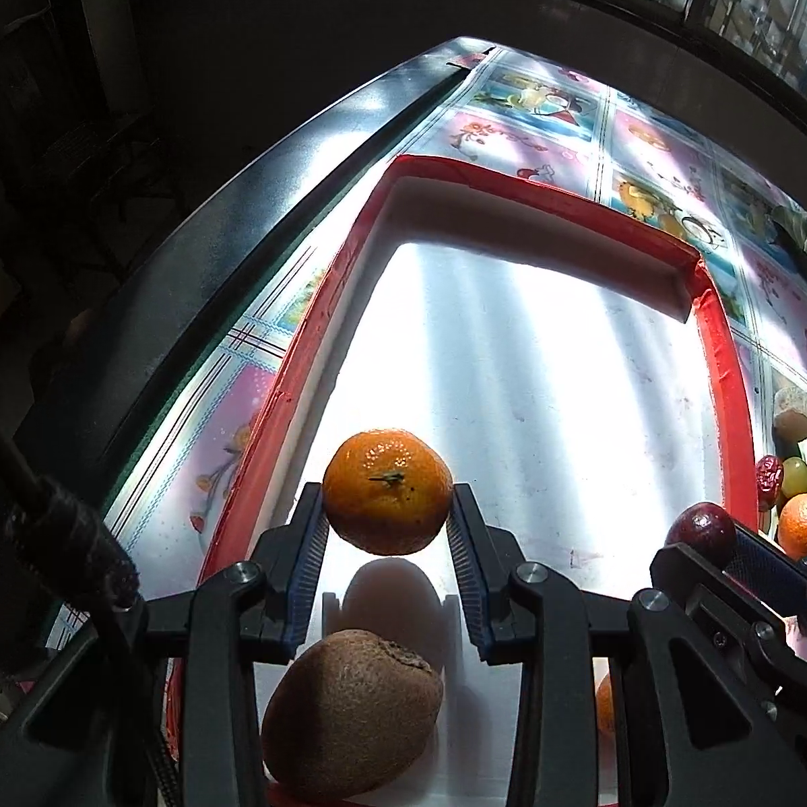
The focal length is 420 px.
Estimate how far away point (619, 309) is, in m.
0.201
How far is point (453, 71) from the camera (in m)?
0.352
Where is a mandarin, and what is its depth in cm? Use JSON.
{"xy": [386, 486], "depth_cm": 9.9}
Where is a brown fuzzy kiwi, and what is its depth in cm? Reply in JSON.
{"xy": [349, 717], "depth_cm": 8.1}
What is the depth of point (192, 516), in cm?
14.4
